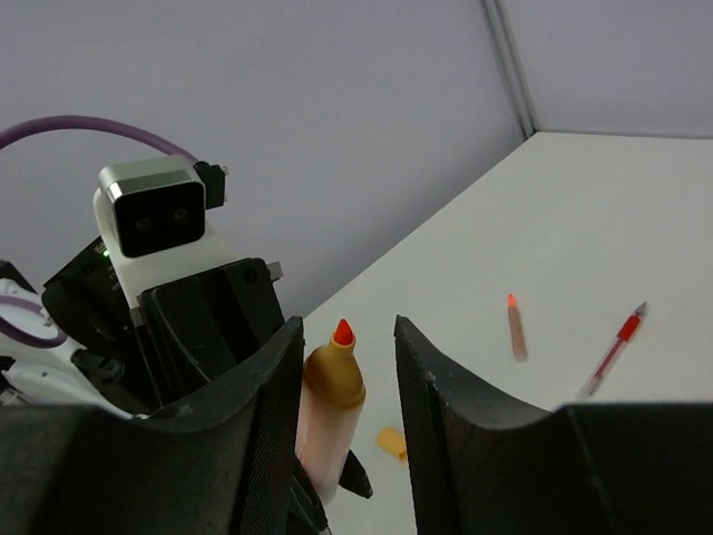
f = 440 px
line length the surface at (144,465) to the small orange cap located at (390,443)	45.9 centimeters
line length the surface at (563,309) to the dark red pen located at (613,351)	8.2 centimeters
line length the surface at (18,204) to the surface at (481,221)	67.6 centimeters
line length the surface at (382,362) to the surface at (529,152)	51.0 centimeters
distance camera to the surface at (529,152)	81.6 centimeters
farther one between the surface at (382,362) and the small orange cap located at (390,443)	The surface at (382,362)
